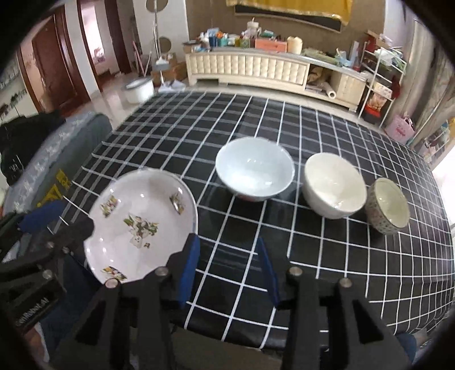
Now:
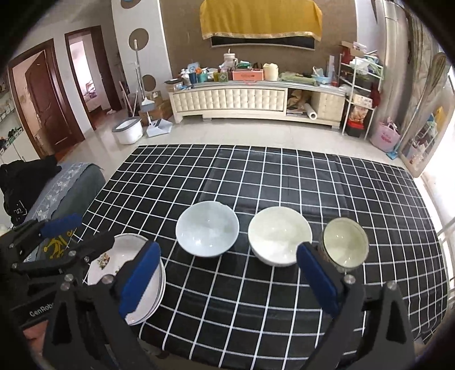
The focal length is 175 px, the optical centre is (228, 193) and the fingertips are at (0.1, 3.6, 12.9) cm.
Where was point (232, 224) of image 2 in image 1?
[284, 164]
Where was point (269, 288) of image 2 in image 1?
[320, 244]
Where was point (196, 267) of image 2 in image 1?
[234, 215]
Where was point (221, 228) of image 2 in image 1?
[271, 167]
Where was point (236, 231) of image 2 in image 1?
[290, 171]
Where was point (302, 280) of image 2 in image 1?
[350, 239]
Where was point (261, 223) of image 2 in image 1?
[315, 168]
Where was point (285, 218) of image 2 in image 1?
[338, 169]
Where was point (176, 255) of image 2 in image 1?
[208, 200]
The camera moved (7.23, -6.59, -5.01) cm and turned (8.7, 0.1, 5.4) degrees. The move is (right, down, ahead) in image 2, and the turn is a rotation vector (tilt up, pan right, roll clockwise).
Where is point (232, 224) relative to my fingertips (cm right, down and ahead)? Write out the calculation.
In image 1: (284, 164)
Lens distortion: small
Corrected for the turn = (284, 164) rotated by (-8.7, -0.1, -5.4) degrees = (281, 186)
Shift in x = 281 - 232 = 49 px
Pixels from centre = 281 - 228 = 53 px
Depth = (focal length * move right - pixels from centre * move ahead) / shift = (175 * 7.23 - 53 * (-5.01)) / 49 = (1265.25 - (-265.53)) / 49 = 1530.78 / 49 = 31.2 cm
Right of the camera: about 0.8 cm
Down from the camera: about 5.8 cm
Offset = (right, down, depth) - fingertips = (0.8, 5.8, 31.2) - (0.1, 3.6, 12.9) = (0.7, 2.2, 18.3) cm
Between the fingers? no
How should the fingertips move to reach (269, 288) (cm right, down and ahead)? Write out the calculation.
In image 1: (320, 244)
Lens distortion: too large to triangulate
Estimated depth: about 25.8 cm
Right of the camera: about 7.0 cm
Down from the camera: about 16.1 cm
Offset = (right, down, depth) - fingertips = (7.0, 16.1, 25.8) - (0.1, 3.6, 12.9) = (6.9, 12.5, 12.9) cm
Between the fingers? no
